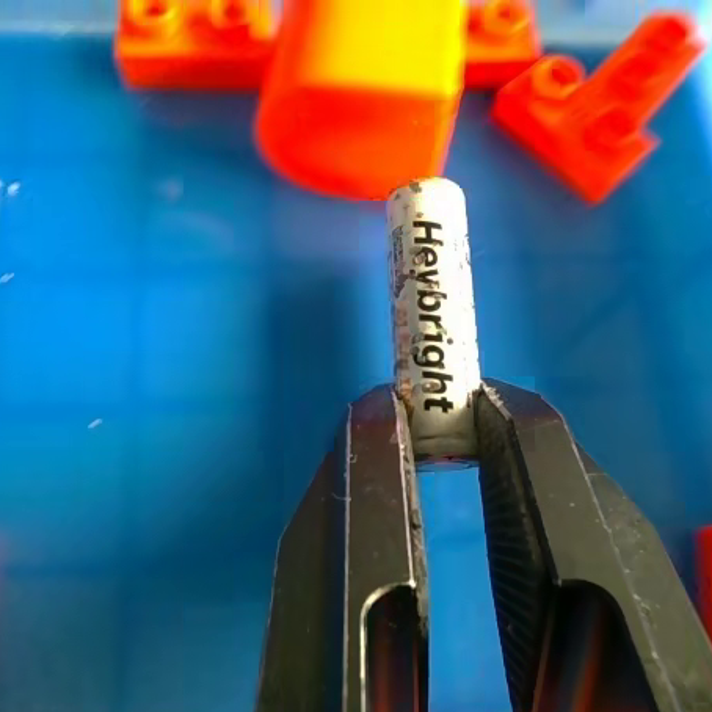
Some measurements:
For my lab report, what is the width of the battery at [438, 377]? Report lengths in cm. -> 1.3 centimeters.
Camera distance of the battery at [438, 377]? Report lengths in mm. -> 92 millimeters.
